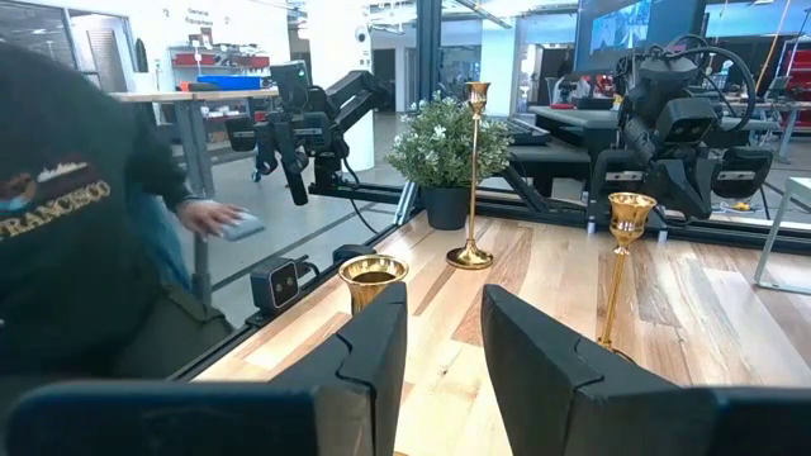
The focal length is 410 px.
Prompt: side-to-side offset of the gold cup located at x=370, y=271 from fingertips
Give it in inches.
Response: 1.1 in left

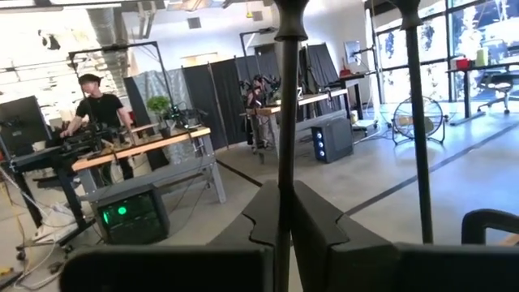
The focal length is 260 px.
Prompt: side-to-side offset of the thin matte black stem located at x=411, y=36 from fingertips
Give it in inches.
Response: 2.6 in right

